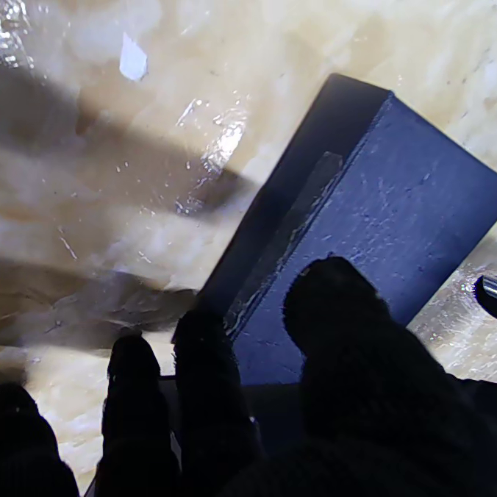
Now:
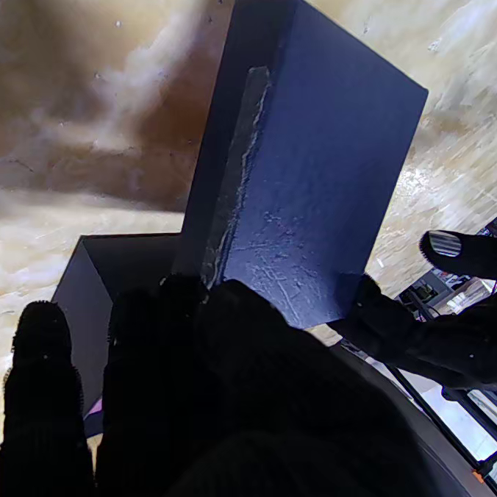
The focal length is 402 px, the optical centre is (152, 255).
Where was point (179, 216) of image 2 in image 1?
hidden
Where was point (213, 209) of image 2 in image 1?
moved
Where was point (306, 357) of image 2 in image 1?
on the gripper
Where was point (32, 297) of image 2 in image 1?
[88, 447]
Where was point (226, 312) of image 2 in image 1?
on the gripper
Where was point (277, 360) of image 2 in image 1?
on the gripper
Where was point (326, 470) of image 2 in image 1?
on the gripper
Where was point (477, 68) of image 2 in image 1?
out of view
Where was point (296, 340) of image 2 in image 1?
on the gripper
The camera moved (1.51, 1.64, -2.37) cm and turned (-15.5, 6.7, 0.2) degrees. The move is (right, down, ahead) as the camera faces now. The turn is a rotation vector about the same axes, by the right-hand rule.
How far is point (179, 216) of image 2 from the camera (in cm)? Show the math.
Same point in image 1: hidden, so can't triangulate
Depth by eye ≈ 26.4 cm
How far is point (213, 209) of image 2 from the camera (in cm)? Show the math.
Same point in image 1: it moved, so can't triangulate
Depth by eye ≈ 12.3 cm
